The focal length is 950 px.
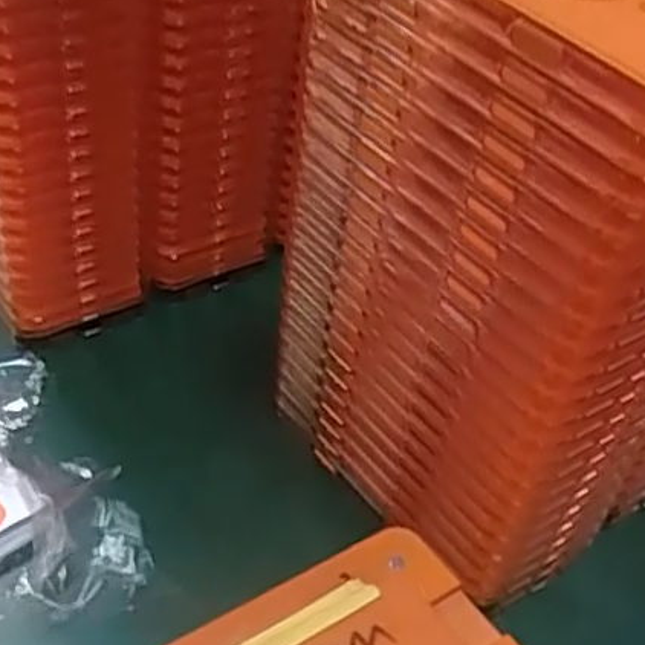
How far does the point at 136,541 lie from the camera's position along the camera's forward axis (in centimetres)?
40.2

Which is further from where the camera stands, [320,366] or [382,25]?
[320,366]

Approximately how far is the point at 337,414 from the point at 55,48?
203 millimetres

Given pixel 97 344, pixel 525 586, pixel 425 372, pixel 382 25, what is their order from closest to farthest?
pixel 382 25 → pixel 425 372 → pixel 525 586 → pixel 97 344

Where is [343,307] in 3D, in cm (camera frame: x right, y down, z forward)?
(0.9, -0.6, 39.9)

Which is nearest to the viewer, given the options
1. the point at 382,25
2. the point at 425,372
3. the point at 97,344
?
the point at 382,25

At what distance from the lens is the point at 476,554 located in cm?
37.6

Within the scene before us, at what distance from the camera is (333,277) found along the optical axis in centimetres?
39.5

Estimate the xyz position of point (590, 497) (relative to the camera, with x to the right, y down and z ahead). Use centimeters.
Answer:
(10.7, 7.0, 37.2)

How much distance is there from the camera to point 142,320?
546 mm

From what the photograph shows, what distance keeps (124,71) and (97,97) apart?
19mm

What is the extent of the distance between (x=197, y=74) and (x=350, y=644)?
296 millimetres

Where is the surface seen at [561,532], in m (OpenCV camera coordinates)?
(0.098, 0.086, 0.381)

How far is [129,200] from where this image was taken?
0.498m

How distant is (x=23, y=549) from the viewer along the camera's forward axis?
0.407m

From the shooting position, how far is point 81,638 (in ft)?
1.230

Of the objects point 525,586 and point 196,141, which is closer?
point 525,586

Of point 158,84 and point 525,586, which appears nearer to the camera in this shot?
point 525,586

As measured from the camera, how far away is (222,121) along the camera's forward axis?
50.4cm

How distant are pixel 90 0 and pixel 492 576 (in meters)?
0.302

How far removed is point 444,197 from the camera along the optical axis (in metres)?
0.317

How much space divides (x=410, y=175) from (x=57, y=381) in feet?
0.816
